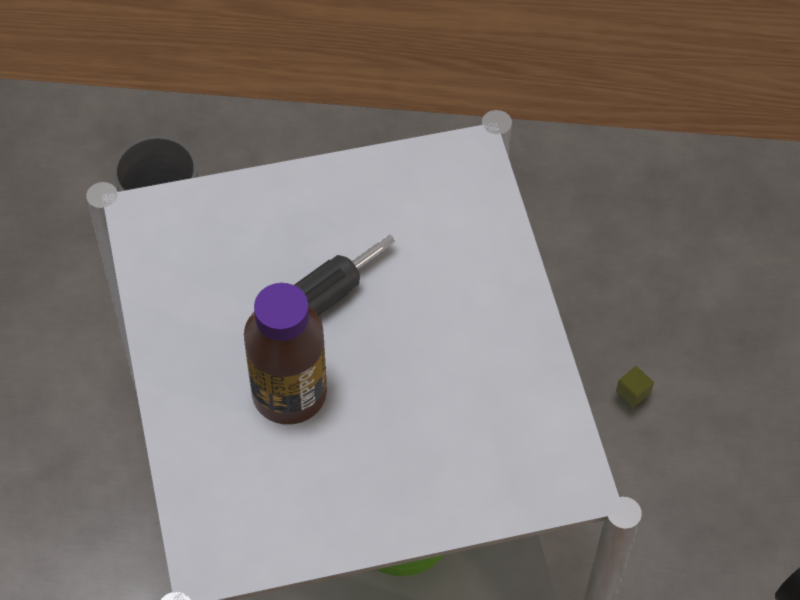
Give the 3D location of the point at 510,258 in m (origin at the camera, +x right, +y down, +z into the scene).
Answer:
(0.070, -0.026, 1.110)

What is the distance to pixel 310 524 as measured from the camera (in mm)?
1014

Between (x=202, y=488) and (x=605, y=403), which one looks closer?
(x=202, y=488)

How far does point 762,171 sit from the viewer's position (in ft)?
4.891

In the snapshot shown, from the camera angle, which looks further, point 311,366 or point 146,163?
point 146,163

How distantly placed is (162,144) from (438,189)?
1.062 feet

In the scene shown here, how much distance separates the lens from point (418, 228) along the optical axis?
1.121 meters

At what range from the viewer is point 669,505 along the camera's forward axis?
132.9 centimetres

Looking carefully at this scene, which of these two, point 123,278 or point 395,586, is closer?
point 123,278

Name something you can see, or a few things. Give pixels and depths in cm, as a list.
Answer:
- bottle (285, 355): 98.4 cm

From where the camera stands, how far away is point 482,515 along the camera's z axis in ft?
3.341

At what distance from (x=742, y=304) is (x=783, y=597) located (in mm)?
338

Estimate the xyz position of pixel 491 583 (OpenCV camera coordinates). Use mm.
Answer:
(67, 208, 1290)

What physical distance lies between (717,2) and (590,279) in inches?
54.51

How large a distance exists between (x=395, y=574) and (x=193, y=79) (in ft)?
4.875

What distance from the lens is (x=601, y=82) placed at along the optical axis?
2.620 meters

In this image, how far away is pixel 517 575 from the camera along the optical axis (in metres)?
1.293

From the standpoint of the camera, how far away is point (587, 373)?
138.8 centimetres
